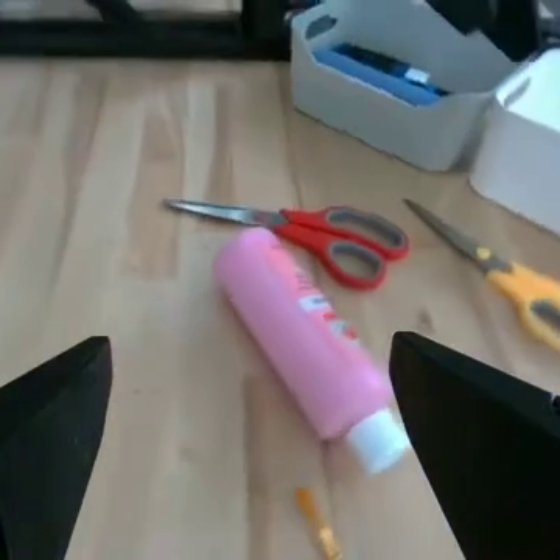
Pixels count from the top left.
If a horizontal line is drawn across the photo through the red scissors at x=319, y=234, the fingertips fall below it.
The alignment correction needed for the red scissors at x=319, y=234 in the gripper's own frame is 0.069 m to the right and 0.049 m down.
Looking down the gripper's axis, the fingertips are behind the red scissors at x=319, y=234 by 0.280 m.
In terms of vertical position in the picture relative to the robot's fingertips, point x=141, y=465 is further down.
